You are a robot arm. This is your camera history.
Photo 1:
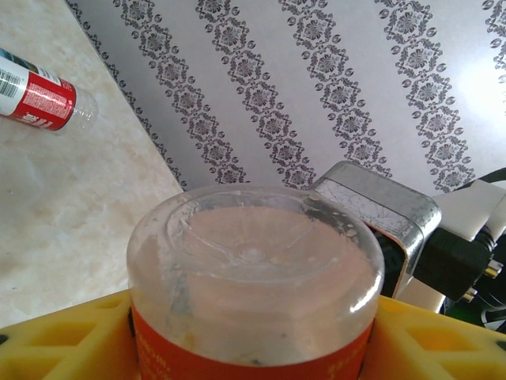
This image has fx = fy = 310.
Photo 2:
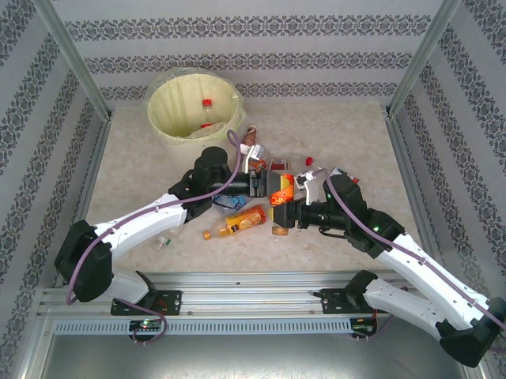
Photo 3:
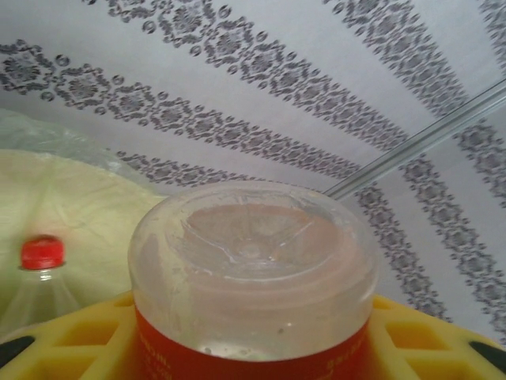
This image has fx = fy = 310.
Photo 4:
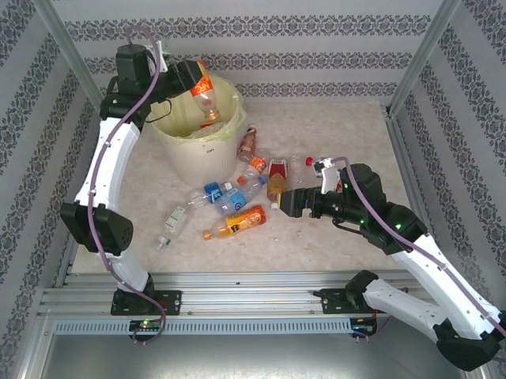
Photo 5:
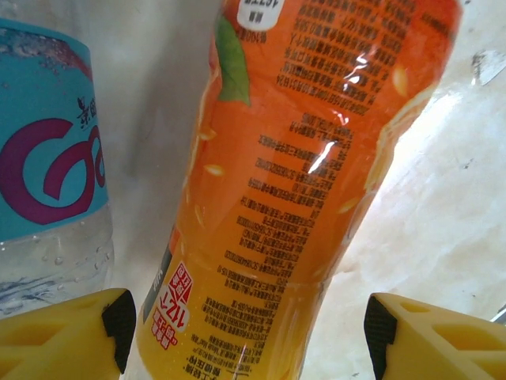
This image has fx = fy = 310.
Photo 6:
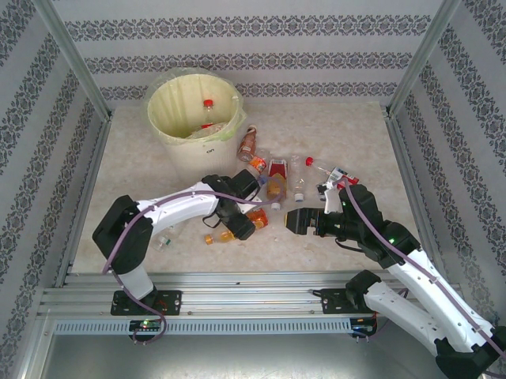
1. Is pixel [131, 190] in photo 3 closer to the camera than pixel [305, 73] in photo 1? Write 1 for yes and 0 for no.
1
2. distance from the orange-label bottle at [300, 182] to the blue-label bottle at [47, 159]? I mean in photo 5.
6 centimetres
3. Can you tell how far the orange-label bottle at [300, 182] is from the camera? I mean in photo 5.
7 centimetres
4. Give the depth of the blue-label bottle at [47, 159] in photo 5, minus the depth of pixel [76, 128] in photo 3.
-34 centimetres
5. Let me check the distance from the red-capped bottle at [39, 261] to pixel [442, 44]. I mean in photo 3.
61 centimetres
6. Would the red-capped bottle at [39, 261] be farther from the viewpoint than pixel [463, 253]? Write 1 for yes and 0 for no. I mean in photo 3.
0
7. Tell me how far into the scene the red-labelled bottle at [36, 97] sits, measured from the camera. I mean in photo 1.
32 centimetres
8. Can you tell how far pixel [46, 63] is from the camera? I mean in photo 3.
32 centimetres
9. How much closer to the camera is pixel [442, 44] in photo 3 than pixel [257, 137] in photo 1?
13 centimetres
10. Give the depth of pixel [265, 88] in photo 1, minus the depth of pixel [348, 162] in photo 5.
51 centimetres
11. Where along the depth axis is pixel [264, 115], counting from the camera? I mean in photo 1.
60 centimetres
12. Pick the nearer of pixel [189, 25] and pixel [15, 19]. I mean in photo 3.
Pixel [15, 19]
